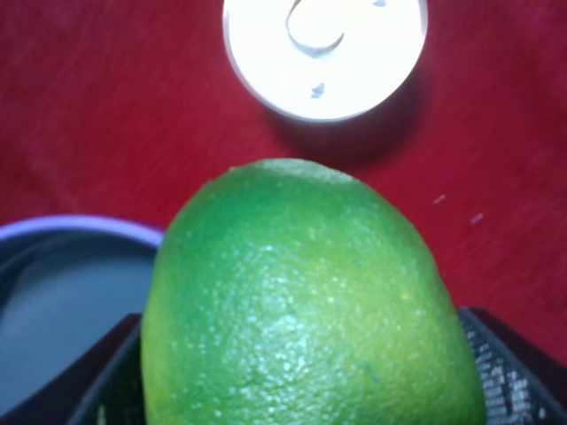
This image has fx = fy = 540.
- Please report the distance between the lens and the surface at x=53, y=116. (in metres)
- Approximately 0.219 meters
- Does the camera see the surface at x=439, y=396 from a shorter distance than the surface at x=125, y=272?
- Yep
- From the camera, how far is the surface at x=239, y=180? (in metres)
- Approximately 0.103 meters
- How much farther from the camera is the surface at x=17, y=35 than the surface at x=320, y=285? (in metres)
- Approximately 0.135 meters
